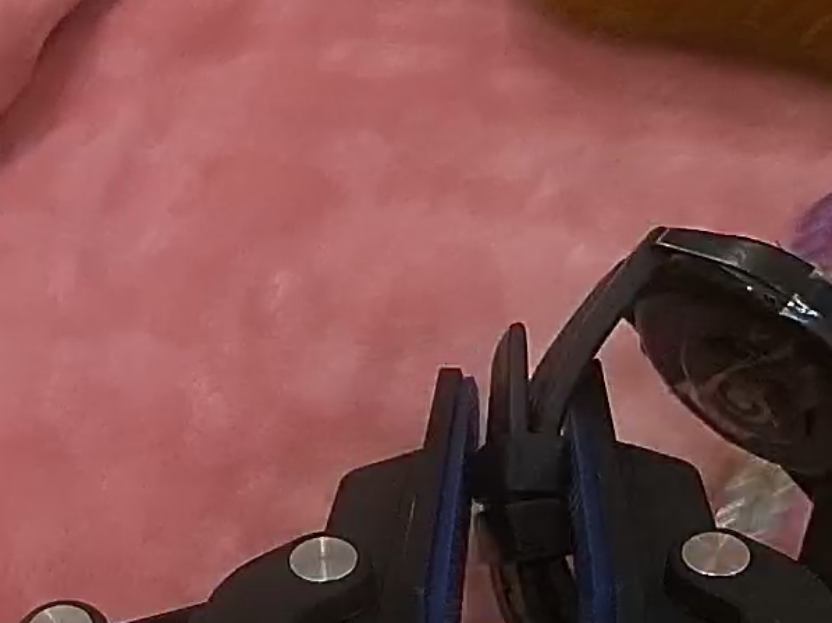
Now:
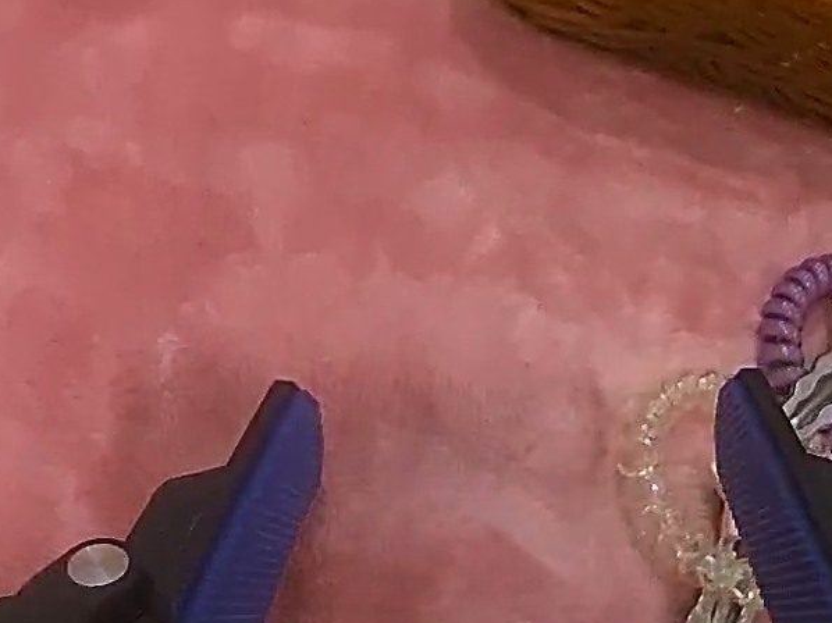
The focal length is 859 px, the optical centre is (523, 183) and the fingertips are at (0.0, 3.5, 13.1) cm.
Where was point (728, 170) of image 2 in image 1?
[763, 126]
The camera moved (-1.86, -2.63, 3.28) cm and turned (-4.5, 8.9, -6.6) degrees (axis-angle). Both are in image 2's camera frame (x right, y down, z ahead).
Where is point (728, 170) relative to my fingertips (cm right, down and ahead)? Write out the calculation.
Same point in image 1: (763, 126)
Lens distortion: small
Without the rotation = (763, 126) rotated by (4.5, -8.9, 6.6) degrees = (634, 80)
Shift in x = 634 − 728 = -94 px
Pixels from centre = 634 − 523 = 111 px
Depth = (focal length × move right − pixels from centre × move ahead) ÷ shift = (859 × (-1.86) − 111 × 3.28) ÷ (-94) = (-1597.74 − 364.08) ÷ (-94) = -1961.82 ÷ (-94) = 20.9 cm
Right of the camera = (x − centre x) × depth ÷ focal length = (728 − 523) × 20.9 ÷ 859 = 5.0 cm
Down from the camera = (y − centre y) × depth ÷ focal length = (170 − 183) × 20.9 ÷ 859 = -0.3 cm
Offset = (right, down, depth) − fingertips = (5.0, -0.3, 20.9) − (0.0, 3.5, 13.1) = (5.0, -3.8, 7.8) cm
Would closing now pinch that exact spot? no
